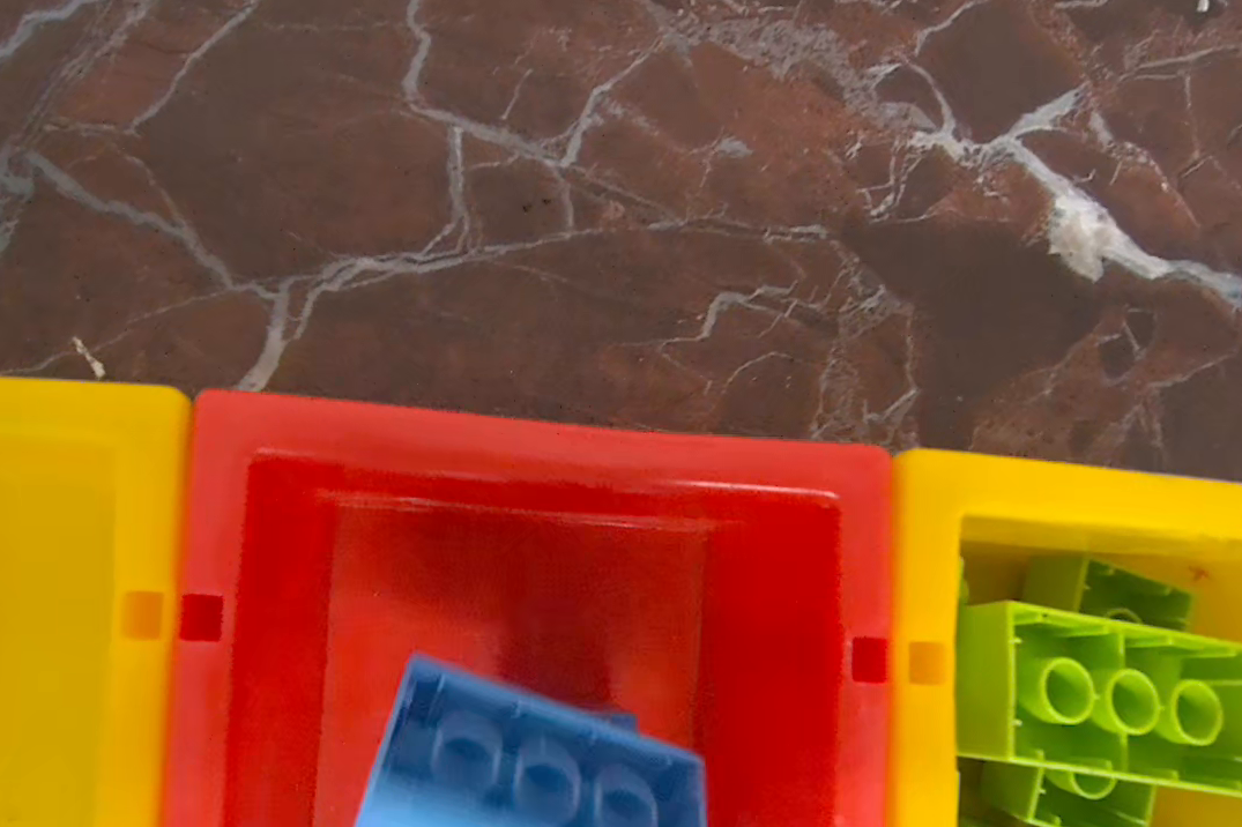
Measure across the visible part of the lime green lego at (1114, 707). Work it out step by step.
Physical span ~ 3.2 cm
Edges: (1105, 774), (1127, 623)
Span in the image = sqrt((1127 - 1105)**2 + (774 - 623)**2) = 153 px
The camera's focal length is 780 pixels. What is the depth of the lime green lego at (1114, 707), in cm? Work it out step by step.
Distance = focal length * physical span / span in the image = 780 * 3.2 / 153 = 16.3 cm
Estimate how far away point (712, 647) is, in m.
0.198
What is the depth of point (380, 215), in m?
0.210
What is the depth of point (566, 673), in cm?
20.4
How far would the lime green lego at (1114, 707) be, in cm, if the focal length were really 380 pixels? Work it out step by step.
Distance = focal length * physical span / span in the image = 380 * 3.2 / 153 = 7.9 cm
